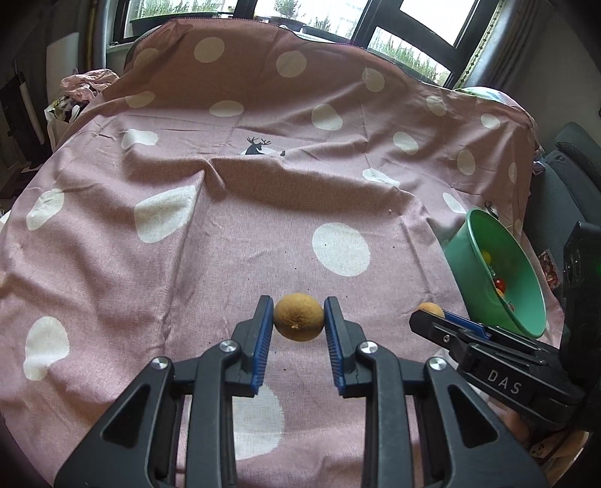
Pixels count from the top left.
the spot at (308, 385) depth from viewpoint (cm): 15.0
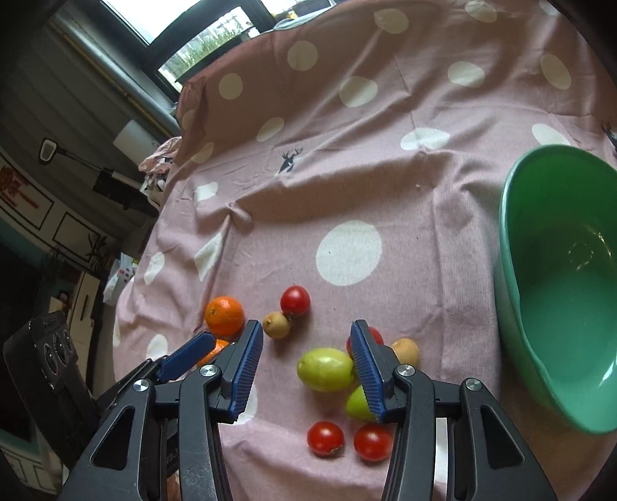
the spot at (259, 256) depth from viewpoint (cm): 28.6
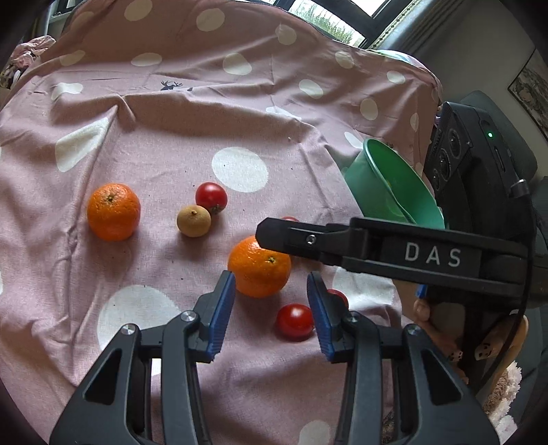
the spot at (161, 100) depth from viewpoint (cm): 19.2
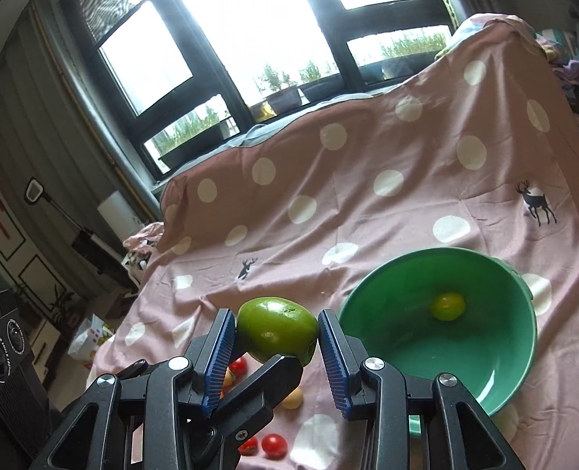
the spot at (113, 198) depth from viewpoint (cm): 106.3
